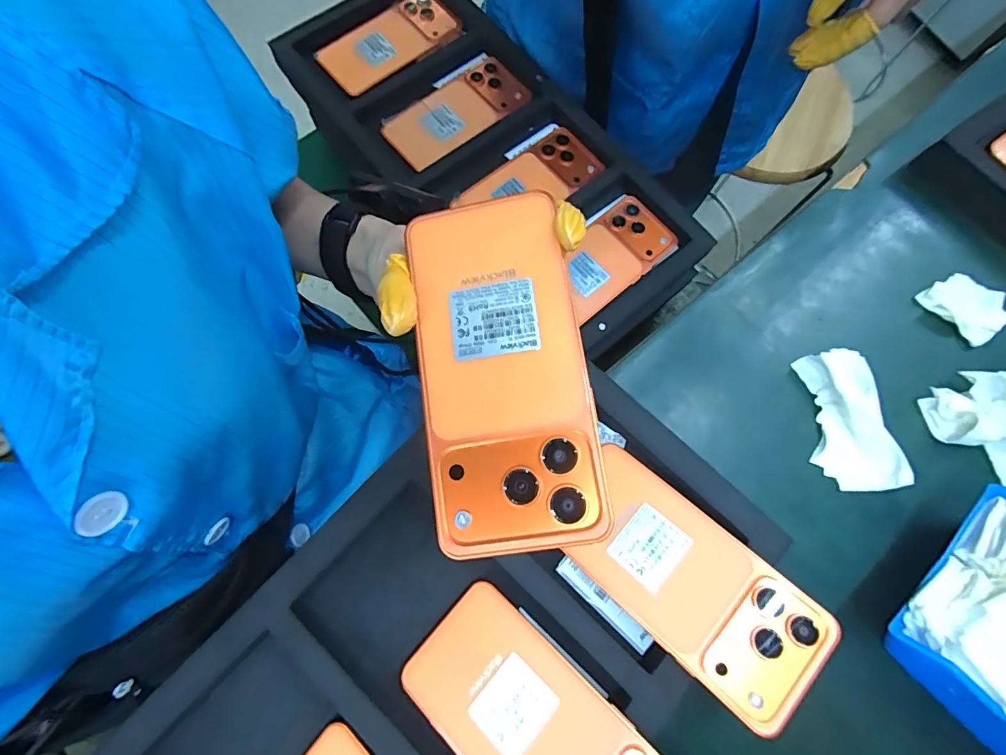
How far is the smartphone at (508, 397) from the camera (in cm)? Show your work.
Edge pixels: (475, 204), (527, 553)
Actual size across the view ≈ 16.2 cm
Apparent size = √((527 - 475)² + (553 - 204)²) = 353 px
Focal length ≈ 470 px
Distance = focal length · actual size / apparent size = 470 · 16.2 / 353 = 21.6 cm
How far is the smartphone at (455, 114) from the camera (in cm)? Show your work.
Edge pixels: (396, 150), (512, 74)
Actual size across the view ≈ 15.5 cm
Apparent size = √((512 - 396)² + (150 - 74)²) = 139 px
Distance = focal length · actual size / apparent size = 470 · 15.5 / 139 = 52.4 cm
